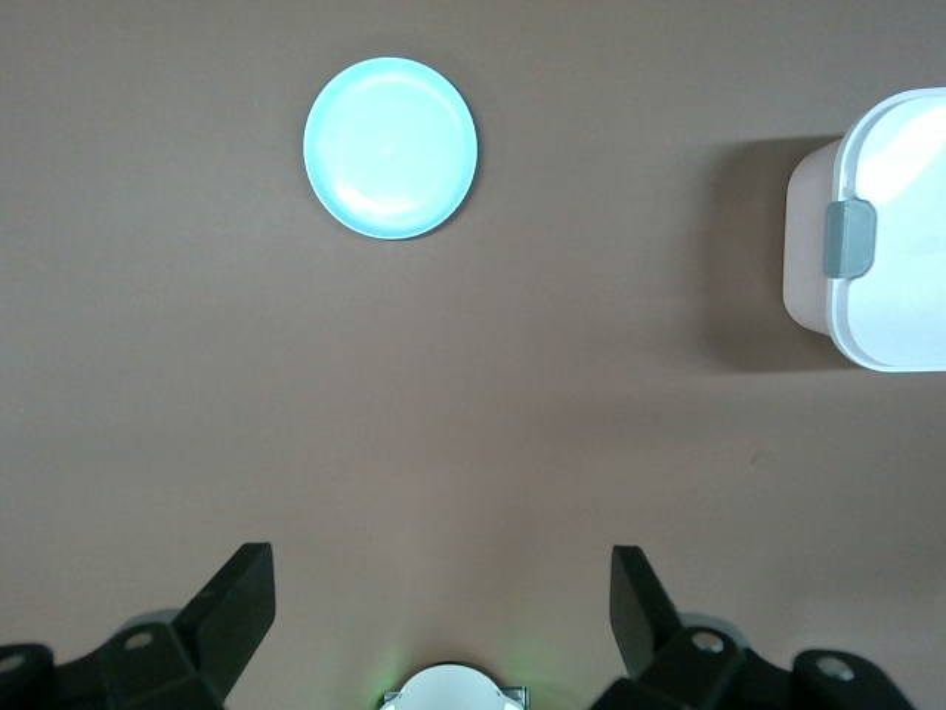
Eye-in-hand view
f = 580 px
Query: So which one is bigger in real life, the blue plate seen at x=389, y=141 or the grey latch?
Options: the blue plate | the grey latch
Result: the blue plate
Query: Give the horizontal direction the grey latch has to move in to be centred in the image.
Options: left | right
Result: left
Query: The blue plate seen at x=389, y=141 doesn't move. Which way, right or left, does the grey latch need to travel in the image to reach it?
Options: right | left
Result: left
